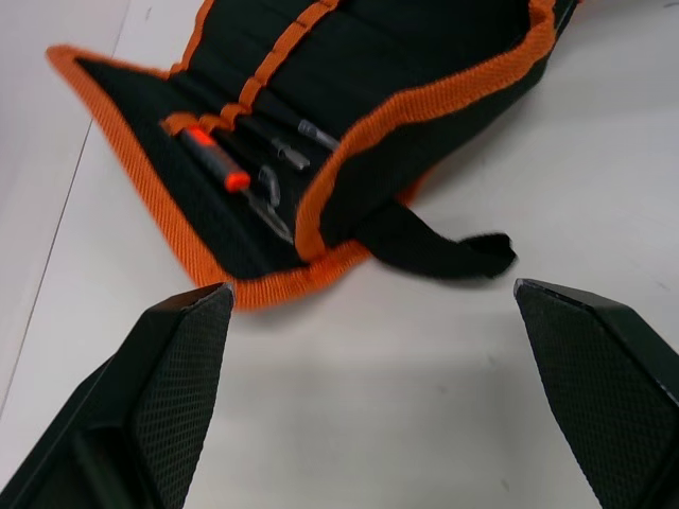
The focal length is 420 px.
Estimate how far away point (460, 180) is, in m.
0.149
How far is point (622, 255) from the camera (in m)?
0.120
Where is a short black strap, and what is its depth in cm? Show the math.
Location: (451, 251)
Endpoints: (361, 225), (507, 268)
Span in pixels = √((507 - 361)² + (268 - 225)²) = 152 px
Physical span ≈ 4.9 cm
Depth = focal length × physical span / span in pixels = 420 × 4.9 / 152 = 13.5 cm
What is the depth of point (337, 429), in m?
0.131
